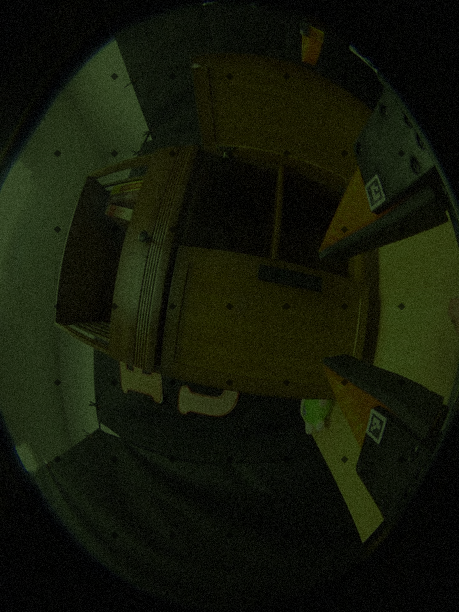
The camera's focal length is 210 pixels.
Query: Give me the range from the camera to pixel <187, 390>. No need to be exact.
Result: 35 inches
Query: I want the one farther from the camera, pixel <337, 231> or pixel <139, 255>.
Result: pixel <139, 255>
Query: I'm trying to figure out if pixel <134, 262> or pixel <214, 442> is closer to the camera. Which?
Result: pixel <134, 262>
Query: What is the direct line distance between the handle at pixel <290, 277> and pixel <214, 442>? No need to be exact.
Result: 37 inches
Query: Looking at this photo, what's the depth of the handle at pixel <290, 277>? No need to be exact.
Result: 15 inches
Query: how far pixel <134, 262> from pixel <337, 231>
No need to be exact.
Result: 17 inches
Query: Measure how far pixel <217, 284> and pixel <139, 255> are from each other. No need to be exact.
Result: 8 inches
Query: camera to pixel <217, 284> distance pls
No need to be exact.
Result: 16 inches
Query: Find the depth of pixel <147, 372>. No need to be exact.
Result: 35 inches
